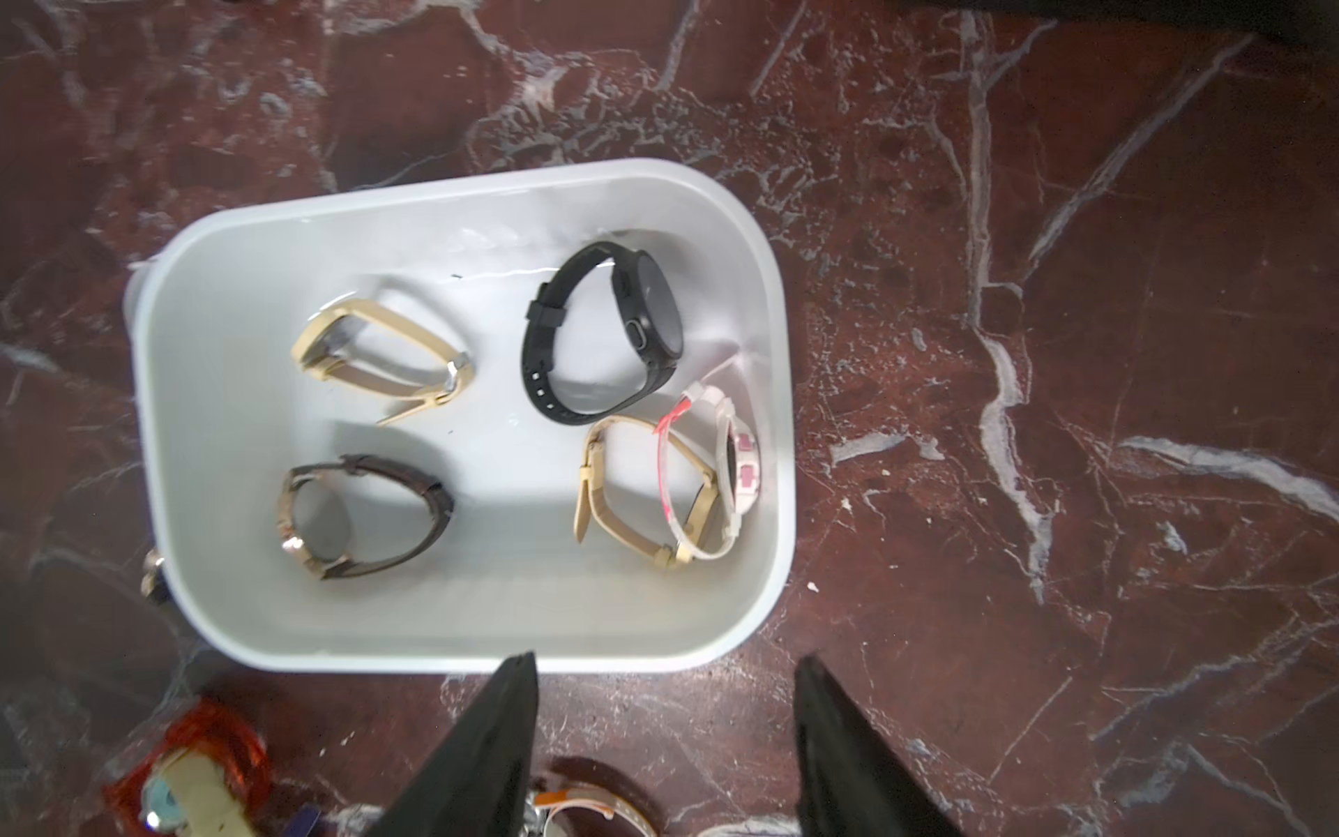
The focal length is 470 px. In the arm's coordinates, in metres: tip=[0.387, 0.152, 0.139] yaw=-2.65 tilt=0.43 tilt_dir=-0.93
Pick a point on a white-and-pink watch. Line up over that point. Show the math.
White-and-pink watch: pixel (740, 464)
Spot straight below the gripper: (676, 540)
Offset right in the picture ≈ 0.024 m
Offset up in the picture ≈ 0.028 m
Picture right, in the arm's axes = (cos(yaw), sin(yaw)) = (cos(-2.65), sin(-2.65)) = (-0.882, -0.472)
Picture up, in the arm's axes = (-sin(yaw), cos(yaw)) = (0.472, -0.882)
Move = offset right × picture right + offset up × picture up = 0.024 × (-0.882, -0.472) + 0.028 × (0.472, -0.882) = (-0.008, -0.036) m
New position = tip + move = (0.387, 0.152) + (-0.008, -0.036) = (0.379, 0.116) m
Distance to move = √((-0.008)² + (-0.036)²) = 0.037 m
Lined up already (within 0.02 m)? 0.037 ≥ 0.02, so no
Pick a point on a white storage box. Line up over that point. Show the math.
White storage box: pixel (464, 652)
Spot straight below the gripper: (676, 540)
Offset right in the picture ≈ -0.078 m
Offset up in the picture ≈ -0.037 m
Picture right, in the arm's axes = (cos(yaw), sin(yaw)) = (cos(-2.65), sin(-2.65)) = (-0.882, -0.472)
Picture up, in the arm's axes = (-sin(yaw), cos(yaw)) = (0.472, -0.882)
Move = offset right × picture right + offset up × picture up = -0.078 × (-0.882, -0.472) + (-0.037) × (0.472, -0.882) = (0.051, 0.069) m
New position = tip + move = (0.387, 0.152) + (0.051, 0.069) = (0.438, 0.221) m
Distance to move = √(0.051² + 0.069²) = 0.086 m
Lined up already (within 0.02 m)? 0.086 ≥ 0.02, so no
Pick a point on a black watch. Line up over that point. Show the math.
Black watch: pixel (601, 333)
Spot straight below the gripper: (676, 540)
Offset right in the picture ≈ -0.038 m
Offset up in the picture ≈ 0.079 m
Picture right, in the arm's axes = (cos(yaw), sin(yaw)) = (cos(-2.65), sin(-2.65)) = (-0.882, -0.472)
Picture up, in the arm's axes = (-sin(yaw), cos(yaw)) = (0.472, -0.882)
Move = offset right × picture right + offset up × picture up = -0.038 × (-0.882, -0.472) + 0.079 × (0.472, -0.882) = (0.071, -0.052) m
New position = tip + move = (0.387, 0.152) + (0.071, -0.052) = (0.458, 0.100) m
Distance to move = √(0.071² + (-0.052)²) = 0.088 m
Lined up already (within 0.02 m)? 0.088 ≥ 0.02, so no
